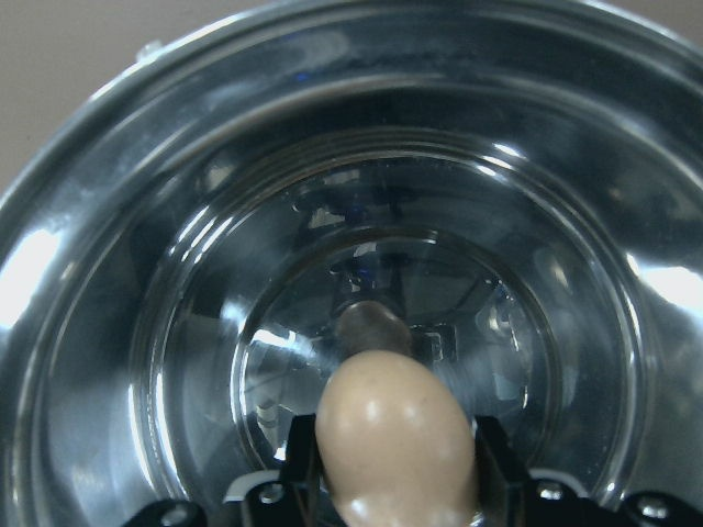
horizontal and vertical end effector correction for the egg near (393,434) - 0.3 cm left; 2.0 cm up
